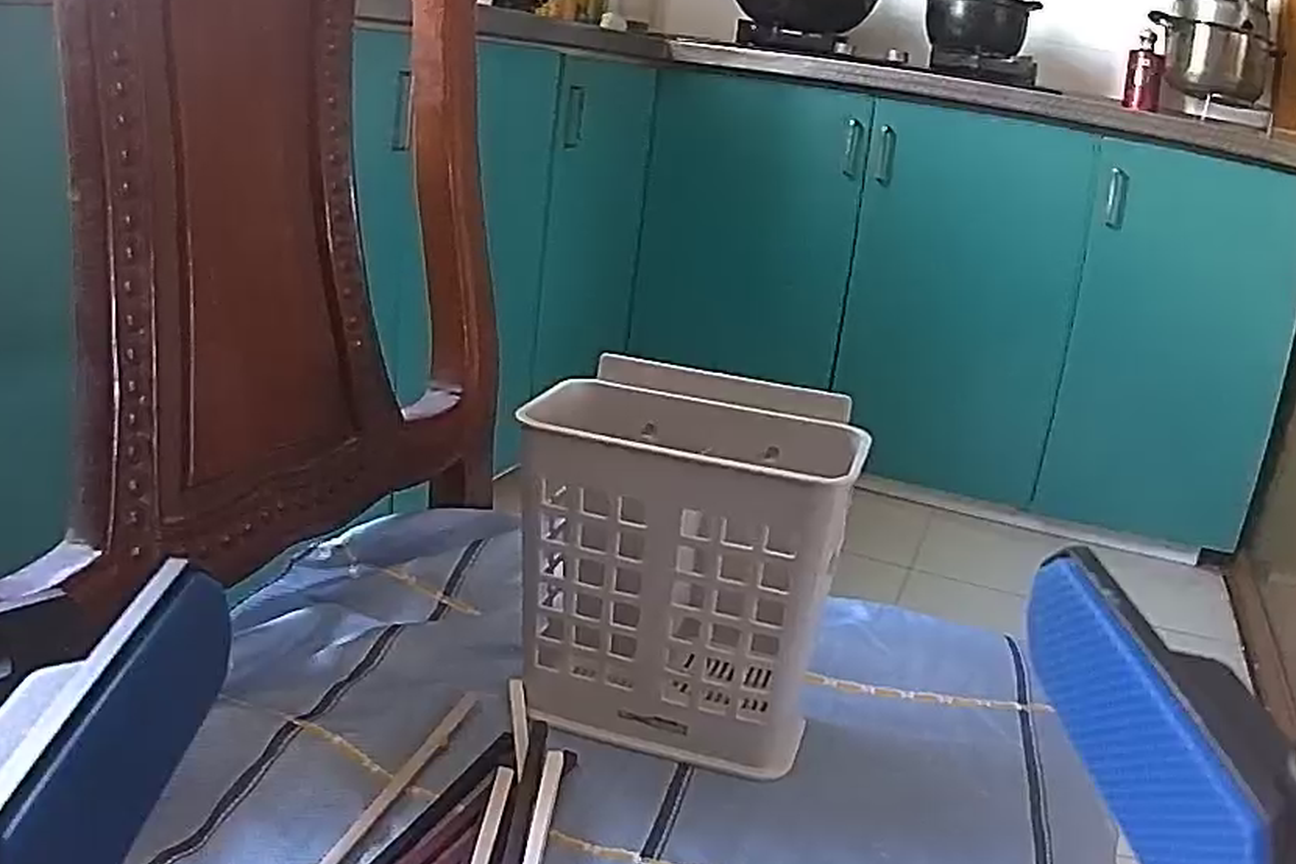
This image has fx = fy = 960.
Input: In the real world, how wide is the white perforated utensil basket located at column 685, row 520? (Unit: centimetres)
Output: About 13.5 cm.
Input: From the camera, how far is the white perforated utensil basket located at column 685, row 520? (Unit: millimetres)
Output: The depth is 386 mm.
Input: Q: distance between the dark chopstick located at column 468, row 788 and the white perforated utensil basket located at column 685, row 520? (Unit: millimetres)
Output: Straight line: 153 mm.
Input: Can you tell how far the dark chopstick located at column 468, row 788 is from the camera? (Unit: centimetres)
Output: Roughly 37.2 cm from the viewpoint.
